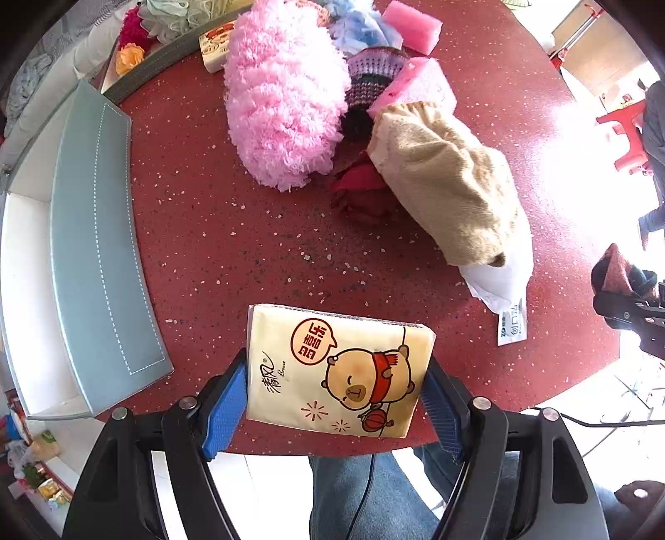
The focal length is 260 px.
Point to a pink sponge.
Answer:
(415, 87)

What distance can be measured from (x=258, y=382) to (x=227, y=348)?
82 mm

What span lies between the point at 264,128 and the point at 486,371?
8.86 inches

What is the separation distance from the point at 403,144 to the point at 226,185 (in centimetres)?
12.6

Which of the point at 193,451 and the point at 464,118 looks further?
the point at 464,118

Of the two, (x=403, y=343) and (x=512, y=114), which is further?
(x=512, y=114)

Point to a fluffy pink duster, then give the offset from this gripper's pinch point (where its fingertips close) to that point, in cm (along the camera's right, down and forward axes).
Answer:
(282, 96), offset (-2.8, -13.5, -2.2)

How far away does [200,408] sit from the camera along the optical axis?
0.230 ft

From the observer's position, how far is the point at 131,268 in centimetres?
14.0

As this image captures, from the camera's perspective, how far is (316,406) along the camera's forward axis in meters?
0.098

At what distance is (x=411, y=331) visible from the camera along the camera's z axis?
0.098 metres

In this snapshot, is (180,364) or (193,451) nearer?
(193,451)

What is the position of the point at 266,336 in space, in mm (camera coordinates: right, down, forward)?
(-27, 21, 98)

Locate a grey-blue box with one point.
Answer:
(96, 249)

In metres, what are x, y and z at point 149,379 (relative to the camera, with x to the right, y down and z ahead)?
(-0.142, 0.073, 0.149)

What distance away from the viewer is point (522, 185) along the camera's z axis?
0.164 metres

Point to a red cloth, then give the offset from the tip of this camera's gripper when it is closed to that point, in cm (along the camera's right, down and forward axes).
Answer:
(361, 187), offset (1.7, -9.7, 2.5)

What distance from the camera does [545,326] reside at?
165 mm

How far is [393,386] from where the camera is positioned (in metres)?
0.097

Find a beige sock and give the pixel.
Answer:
(449, 182)

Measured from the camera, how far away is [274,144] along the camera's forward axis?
129 millimetres

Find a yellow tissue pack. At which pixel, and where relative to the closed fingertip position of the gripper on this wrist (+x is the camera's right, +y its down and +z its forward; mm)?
(336, 369), offset (1, -1, -34)

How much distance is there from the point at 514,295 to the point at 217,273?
194 millimetres
